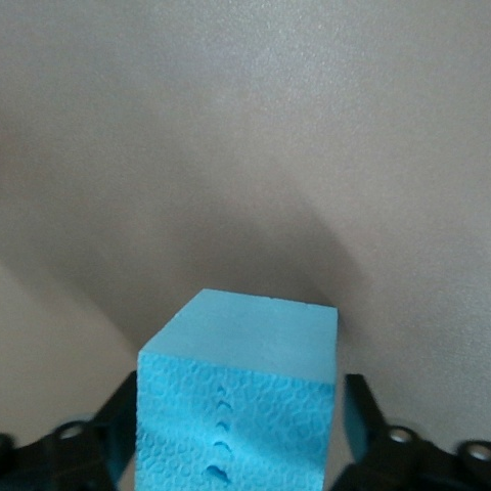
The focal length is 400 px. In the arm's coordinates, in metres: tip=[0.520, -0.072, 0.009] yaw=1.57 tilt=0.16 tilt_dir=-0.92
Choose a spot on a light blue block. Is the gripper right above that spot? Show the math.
Light blue block: at (236, 404)
Where the gripper would land: (247, 399)
Gap right in the image ≈ 0.006 m (measured in the arm's xy plane; from this camera angle, the point appears left of the landing spot)
Gap up in the image ≈ 0.027 m
Image right, in the arm's axes = (cos(yaw), sin(yaw)) = (cos(1.57), sin(1.57)) = (0.001, 1.000)
Image up, in the arm's axes = (-sin(yaw), cos(yaw)) = (-1.000, 0.001)
Move = gap right × image right + gap up × image up = 0.006 × (0.001, 1.000) + 0.027 × (-1.000, 0.001) = (-0.027, 0.006) m
Target = tip + move = (0.520, -0.072) + (-0.027, 0.006) = (0.493, -0.066) m
Distance to move = √((-0.027)² + 0.006²) = 0.028 m
Lined up (within 0.02 m)? 0.028 ≥ 0.02, so no
